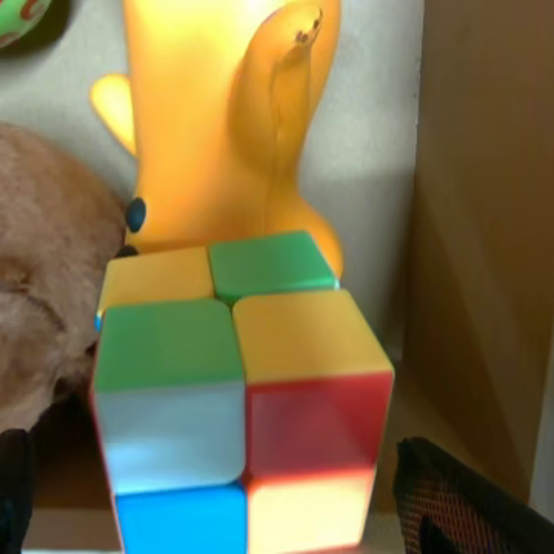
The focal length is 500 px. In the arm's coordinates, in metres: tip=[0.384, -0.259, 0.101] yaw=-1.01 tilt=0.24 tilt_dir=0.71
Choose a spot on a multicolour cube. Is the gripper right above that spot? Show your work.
Multicolour cube: pixel (245, 376)
Where the gripper would land: (214, 455)
Offset right in the image ≈ 0.005 m
Offset up in the image ≈ 0.022 m
Image right, in the arm's axes = (cos(yaw), sin(yaw)) = (cos(-1.01), sin(-1.01)) = (0.532, -0.847)
Image up, in the arm's axes = (-sin(yaw), cos(yaw)) = (0.847, 0.532)
Move = offset right × image right + offset up × image up = 0.005 × (0.532, -0.847) + 0.022 × (0.847, 0.532) = (0.021, 0.007) m
Target = tip + move = (0.384, -0.259) + (0.021, 0.007) = (0.405, -0.252) m
Distance to move = √(0.021² + 0.007²) = 0.022 m
Lined up (within 0.02 m)? 0.022 ≥ 0.02, so no
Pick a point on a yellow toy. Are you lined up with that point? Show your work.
Yellow toy: pixel (208, 113)
Where the gripper would land: (214, 455)
Offset right in the image ≈ -0.003 m
Offset up in the image ≈ 0.067 m
Image right, in the arm's axes = (cos(yaw), sin(yaw)) = (cos(-1.01), sin(-1.01)) = (0.532, -0.847)
Image up, in the arm's axes = (-sin(yaw), cos(yaw)) = (0.847, 0.532)
Move = offset right × image right + offset up × image up = -0.003 × (0.532, -0.847) + 0.067 × (0.847, 0.532) = (0.055, 0.038) m
Target = tip + move = (0.384, -0.259) + (0.055, 0.038) = (0.439, -0.221) m
Distance to move = √(0.055² + 0.038²) = 0.067 m
Lined up (within 0.02 m)? 0.067 ≥ 0.02, so no
